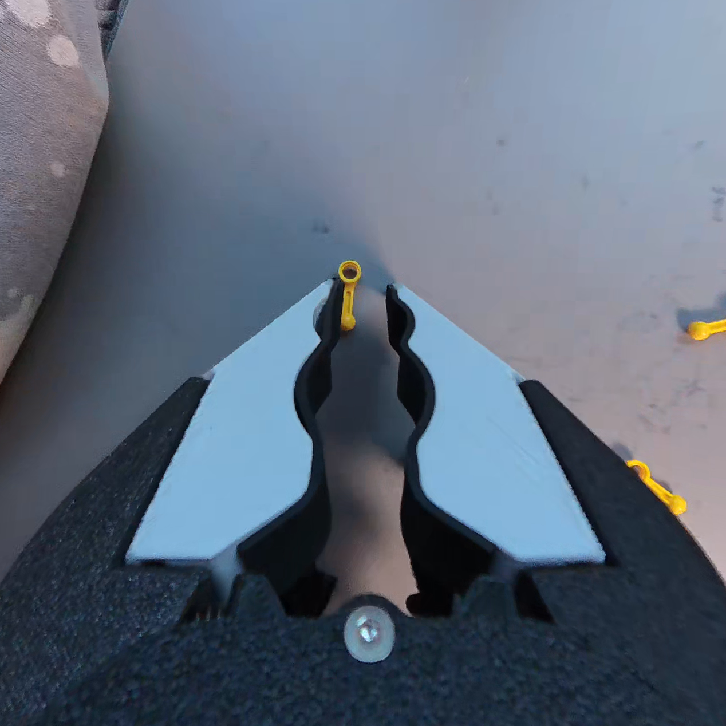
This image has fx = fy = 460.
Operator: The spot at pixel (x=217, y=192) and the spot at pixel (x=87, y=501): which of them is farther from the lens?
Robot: The spot at pixel (x=217, y=192)
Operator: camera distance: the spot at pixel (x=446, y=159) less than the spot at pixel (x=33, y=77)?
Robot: No
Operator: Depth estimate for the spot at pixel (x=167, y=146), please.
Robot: Approx. 154mm
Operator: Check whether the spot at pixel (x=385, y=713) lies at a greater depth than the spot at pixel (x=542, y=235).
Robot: No
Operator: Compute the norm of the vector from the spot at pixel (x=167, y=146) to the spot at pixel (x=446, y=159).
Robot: Approx. 95mm
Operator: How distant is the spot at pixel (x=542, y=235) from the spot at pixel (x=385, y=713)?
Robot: Approx. 142mm
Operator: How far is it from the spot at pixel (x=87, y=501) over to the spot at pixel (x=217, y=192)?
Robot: Approx. 114mm
